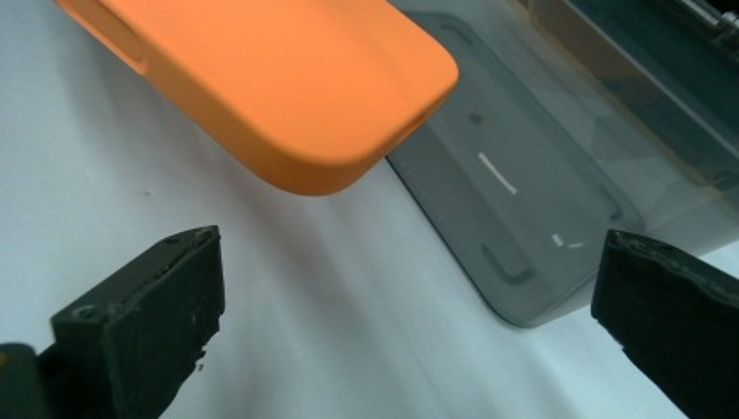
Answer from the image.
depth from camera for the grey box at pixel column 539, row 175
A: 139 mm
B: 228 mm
B
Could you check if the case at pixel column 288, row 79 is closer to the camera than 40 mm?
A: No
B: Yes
A
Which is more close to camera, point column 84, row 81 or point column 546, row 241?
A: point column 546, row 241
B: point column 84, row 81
B
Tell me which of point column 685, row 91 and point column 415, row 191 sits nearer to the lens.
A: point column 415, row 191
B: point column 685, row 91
A
